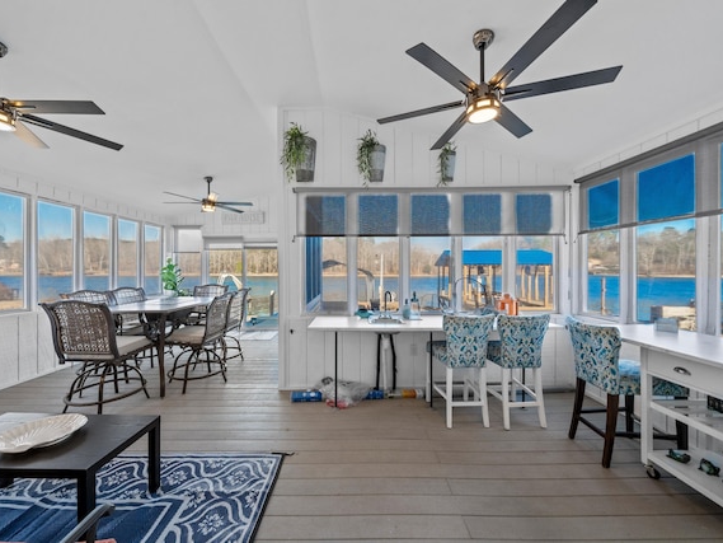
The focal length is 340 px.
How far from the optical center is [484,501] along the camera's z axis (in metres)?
1.96

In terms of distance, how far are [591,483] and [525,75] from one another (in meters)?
2.88

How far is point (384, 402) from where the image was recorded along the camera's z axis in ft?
11.1

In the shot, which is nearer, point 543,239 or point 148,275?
point 543,239

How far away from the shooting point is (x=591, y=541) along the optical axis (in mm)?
1678

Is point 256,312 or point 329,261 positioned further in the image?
point 256,312

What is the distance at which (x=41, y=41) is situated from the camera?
2.28 meters

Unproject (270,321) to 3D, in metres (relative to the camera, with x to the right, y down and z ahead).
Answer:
(-1.94, 1.05, 7.20)

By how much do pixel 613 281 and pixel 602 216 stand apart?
2.16 ft

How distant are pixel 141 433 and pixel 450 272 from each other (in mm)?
3167

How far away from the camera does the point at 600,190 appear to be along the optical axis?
11.5 ft

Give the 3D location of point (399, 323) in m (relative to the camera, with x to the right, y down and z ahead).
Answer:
(0.38, 0.52, 3.37)

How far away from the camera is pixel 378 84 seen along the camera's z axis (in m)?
3.11

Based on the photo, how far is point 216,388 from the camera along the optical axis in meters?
3.72

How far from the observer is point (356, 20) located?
93.9 inches

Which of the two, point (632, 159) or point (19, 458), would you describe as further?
point (632, 159)

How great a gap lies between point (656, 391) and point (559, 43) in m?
2.39

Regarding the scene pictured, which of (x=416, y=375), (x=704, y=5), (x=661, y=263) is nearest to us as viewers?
(x=704, y=5)

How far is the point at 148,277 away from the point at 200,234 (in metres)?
1.25

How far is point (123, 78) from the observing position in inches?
109

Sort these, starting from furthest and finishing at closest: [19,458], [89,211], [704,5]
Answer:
[89,211]
[704,5]
[19,458]

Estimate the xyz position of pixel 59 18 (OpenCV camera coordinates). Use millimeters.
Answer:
(-1919, -1603, 2149)

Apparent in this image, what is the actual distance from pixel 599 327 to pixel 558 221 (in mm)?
1871
